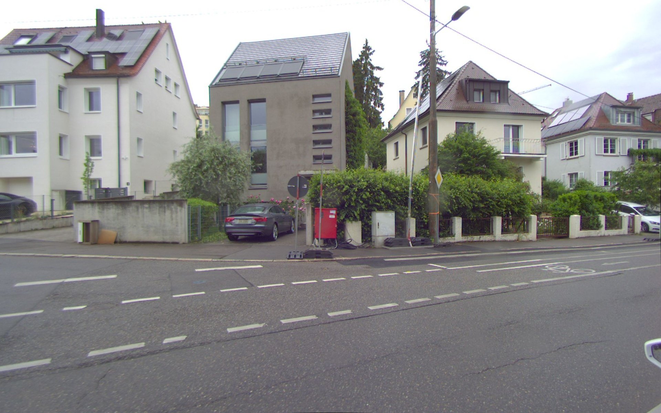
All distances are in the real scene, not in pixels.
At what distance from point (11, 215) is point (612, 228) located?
101 ft

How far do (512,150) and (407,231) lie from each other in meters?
16.1

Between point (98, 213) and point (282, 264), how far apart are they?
328 inches

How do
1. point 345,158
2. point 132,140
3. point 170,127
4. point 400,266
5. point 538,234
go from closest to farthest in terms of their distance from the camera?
point 400,266 < point 538,234 < point 345,158 < point 132,140 < point 170,127

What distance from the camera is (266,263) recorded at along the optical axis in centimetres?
861

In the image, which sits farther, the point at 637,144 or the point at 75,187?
the point at 637,144

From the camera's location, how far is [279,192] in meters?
19.3

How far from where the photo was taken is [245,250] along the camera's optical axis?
10.2 meters

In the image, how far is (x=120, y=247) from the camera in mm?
10369

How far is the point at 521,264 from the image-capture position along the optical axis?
890 centimetres

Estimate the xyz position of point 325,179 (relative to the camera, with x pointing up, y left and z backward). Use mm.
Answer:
(1005, 248, -11948)

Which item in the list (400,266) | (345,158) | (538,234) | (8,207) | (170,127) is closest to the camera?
(400,266)

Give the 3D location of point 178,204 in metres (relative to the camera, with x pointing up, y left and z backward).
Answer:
(0.16, 5.50, -12.04)

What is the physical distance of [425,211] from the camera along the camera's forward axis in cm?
1329

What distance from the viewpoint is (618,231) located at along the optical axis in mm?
19303

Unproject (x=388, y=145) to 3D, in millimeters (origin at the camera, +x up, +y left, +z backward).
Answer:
(5922, -5358, -32916)

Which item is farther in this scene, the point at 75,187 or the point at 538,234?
the point at 75,187

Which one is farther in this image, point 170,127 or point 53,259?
point 170,127

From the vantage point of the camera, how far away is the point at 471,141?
19.1 meters

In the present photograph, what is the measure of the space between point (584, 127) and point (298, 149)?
28317 mm

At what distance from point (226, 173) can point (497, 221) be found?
482 inches

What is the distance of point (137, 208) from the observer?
39.8 feet

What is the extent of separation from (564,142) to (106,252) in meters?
39.0
